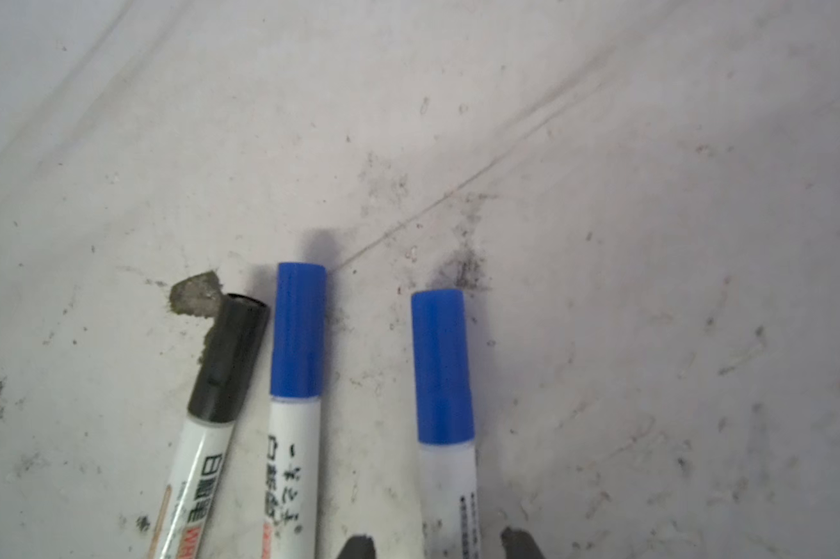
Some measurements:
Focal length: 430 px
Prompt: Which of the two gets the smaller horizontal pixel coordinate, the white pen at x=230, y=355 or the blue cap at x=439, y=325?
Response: the white pen

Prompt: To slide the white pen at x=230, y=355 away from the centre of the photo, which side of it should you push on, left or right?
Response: right

